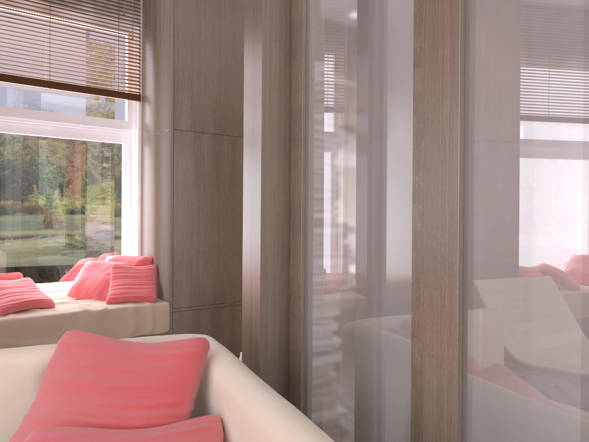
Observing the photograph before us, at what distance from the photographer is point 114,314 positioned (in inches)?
137

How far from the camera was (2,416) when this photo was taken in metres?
1.48

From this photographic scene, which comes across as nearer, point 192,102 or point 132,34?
point 192,102

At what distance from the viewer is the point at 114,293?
365 cm

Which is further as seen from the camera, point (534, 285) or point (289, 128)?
point (289, 128)

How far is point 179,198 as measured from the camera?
377 cm

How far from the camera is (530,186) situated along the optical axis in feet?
2.65

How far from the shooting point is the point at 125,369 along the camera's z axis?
4.65 feet

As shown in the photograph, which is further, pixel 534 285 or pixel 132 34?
pixel 132 34

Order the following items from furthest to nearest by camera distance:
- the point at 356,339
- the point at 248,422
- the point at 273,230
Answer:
the point at 273,230 → the point at 356,339 → the point at 248,422

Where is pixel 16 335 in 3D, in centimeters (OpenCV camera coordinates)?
(-171, 70, 313)

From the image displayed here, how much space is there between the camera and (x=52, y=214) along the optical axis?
393cm

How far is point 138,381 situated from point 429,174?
3.11ft

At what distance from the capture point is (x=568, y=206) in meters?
0.75

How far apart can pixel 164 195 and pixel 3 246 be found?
122cm

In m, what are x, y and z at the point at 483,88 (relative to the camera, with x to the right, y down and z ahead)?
(0.33, -0.23, 0.90)

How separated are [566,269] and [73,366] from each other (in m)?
1.29

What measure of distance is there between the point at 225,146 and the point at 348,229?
108 inches

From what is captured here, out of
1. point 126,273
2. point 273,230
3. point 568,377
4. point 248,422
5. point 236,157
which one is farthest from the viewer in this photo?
point 236,157

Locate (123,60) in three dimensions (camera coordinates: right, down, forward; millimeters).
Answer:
(-1371, -1288, 4101)

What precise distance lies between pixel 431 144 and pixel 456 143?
8 cm

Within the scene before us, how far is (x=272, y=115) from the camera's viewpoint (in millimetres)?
1757
